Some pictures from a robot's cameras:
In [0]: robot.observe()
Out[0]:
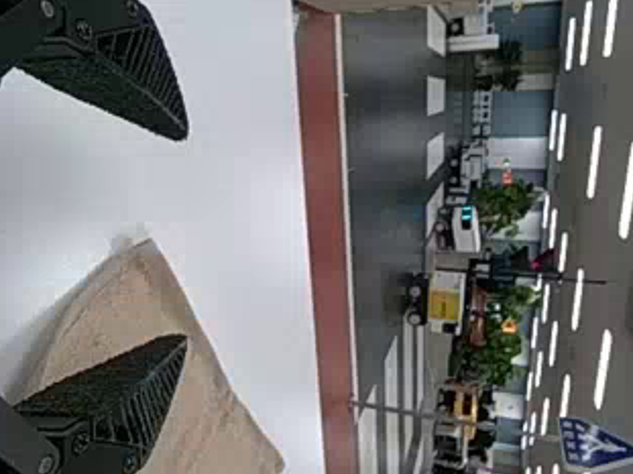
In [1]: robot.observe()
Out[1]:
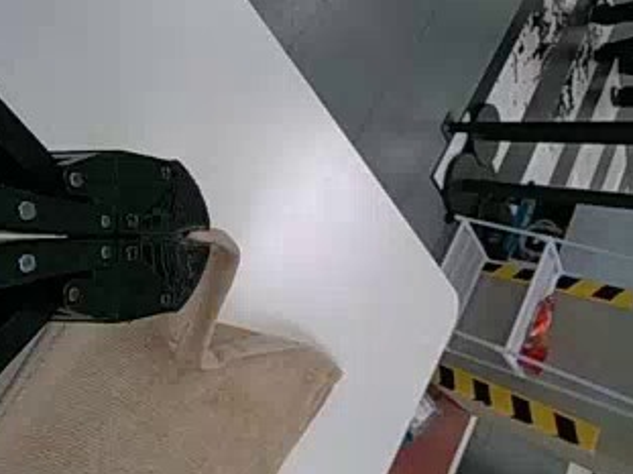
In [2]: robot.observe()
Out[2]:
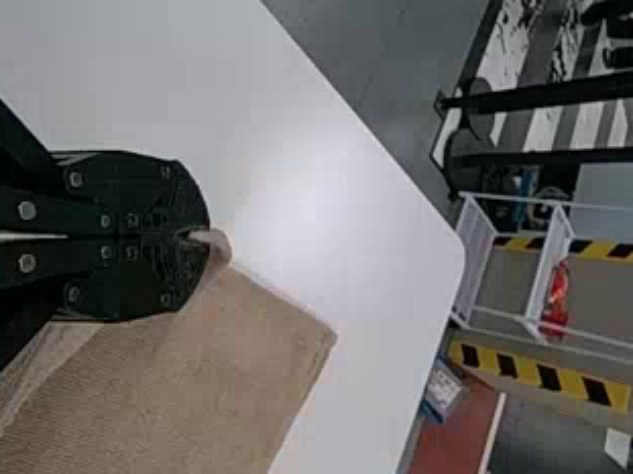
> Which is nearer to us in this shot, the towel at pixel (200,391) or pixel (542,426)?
the towel at pixel (200,391)
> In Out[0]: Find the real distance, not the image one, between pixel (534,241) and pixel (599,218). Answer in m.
about 6.81 metres
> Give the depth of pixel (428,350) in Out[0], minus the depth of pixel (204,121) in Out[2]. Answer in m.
6.80 metres
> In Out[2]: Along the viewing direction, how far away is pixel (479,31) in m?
about 2.18 metres
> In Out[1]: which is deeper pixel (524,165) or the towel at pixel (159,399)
pixel (524,165)
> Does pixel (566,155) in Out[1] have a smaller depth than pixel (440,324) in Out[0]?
yep
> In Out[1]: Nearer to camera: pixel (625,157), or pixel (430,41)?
pixel (430,41)
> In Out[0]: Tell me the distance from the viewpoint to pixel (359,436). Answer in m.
about 3.83 metres
